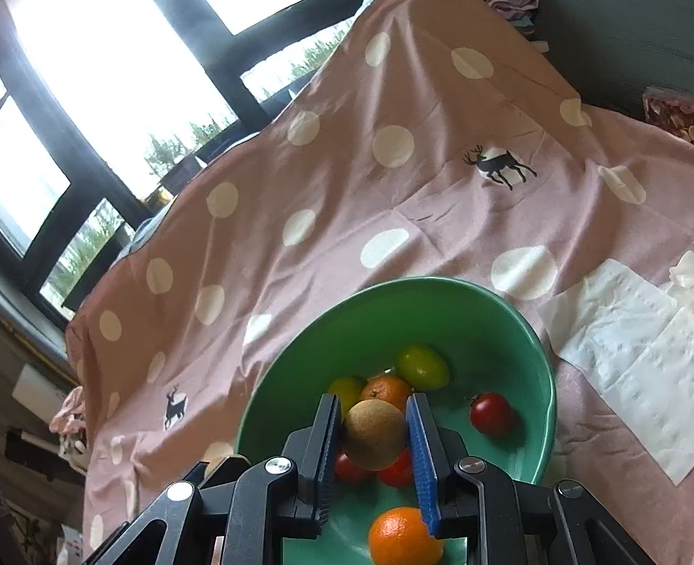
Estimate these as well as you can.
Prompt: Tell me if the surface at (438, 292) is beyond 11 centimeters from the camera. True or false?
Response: True.

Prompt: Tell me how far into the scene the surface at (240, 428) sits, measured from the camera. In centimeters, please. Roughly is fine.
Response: 21 centimeters.

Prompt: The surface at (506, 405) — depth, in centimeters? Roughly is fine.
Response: 18 centimeters.

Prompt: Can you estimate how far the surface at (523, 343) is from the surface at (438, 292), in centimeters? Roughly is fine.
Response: 7 centimeters.

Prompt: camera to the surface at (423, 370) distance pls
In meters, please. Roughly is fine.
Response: 0.23 meters.

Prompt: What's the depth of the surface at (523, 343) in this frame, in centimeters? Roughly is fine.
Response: 15 centimeters.

